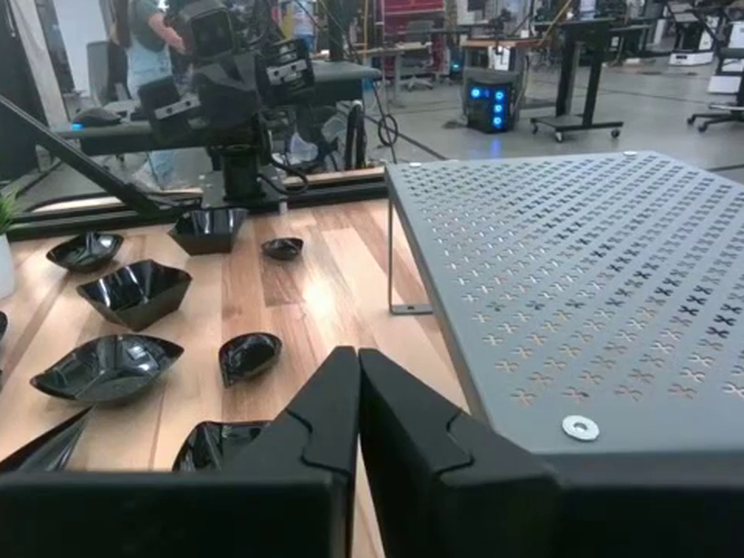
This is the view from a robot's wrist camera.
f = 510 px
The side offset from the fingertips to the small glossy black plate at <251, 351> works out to 0.059 m left.
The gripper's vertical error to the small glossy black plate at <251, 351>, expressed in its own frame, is 0.139 m down.
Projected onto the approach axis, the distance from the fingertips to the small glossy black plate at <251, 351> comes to 0.266 m.
